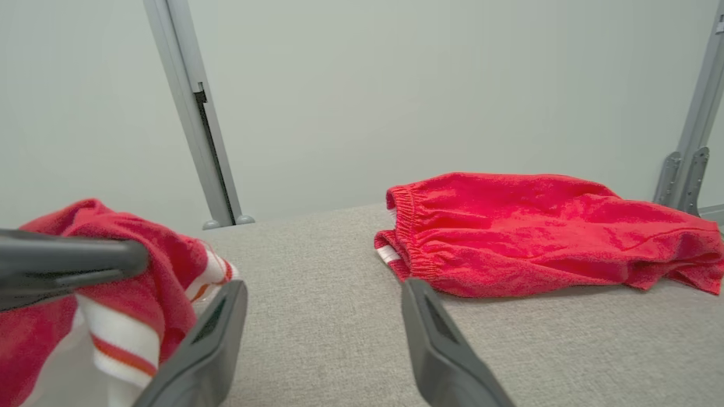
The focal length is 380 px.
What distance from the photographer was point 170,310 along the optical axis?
4.61 inches

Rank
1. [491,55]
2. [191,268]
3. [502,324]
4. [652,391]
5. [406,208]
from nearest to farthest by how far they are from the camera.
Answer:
[191,268], [652,391], [502,324], [406,208], [491,55]

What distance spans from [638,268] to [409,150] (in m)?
0.547

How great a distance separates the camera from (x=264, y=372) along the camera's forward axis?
227 millimetres

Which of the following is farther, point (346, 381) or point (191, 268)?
point (346, 381)

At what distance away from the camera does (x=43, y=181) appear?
69.1 cm

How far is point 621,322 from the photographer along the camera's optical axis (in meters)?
0.261

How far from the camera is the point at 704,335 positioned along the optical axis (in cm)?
25.0

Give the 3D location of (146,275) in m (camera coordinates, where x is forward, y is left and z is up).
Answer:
(0.110, 0.066, -0.021)

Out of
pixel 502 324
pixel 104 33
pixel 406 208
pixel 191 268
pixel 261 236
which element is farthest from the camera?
pixel 104 33

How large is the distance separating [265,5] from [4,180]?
598mm

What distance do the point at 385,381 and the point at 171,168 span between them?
664 mm

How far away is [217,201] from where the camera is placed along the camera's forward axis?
77.3cm

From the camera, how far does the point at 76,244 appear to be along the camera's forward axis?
0.093 m

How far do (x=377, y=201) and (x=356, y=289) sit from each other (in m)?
0.535

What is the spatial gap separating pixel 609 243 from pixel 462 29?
552 millimetres

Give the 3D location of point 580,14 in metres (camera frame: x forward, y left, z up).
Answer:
(0.771, -0.386, 0.333)

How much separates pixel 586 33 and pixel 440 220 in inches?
25.72

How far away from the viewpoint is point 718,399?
8.07 inches

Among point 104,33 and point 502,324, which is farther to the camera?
point 104,33

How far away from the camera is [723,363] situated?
22.9 centimetres

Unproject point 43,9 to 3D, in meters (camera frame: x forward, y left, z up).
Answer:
(0.607, 0.518, 0.320)

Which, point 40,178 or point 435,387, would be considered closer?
point 435,387
